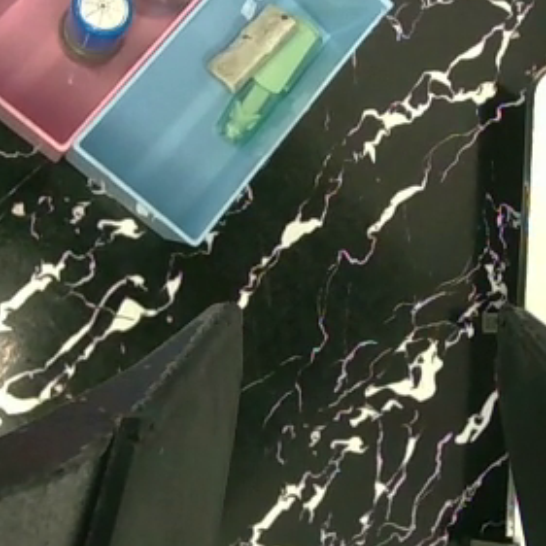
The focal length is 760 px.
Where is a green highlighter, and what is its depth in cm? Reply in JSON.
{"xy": [276, 76], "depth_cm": 44.1}
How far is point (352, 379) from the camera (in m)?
0.47
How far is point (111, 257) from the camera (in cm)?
41.8
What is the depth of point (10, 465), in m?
0.07
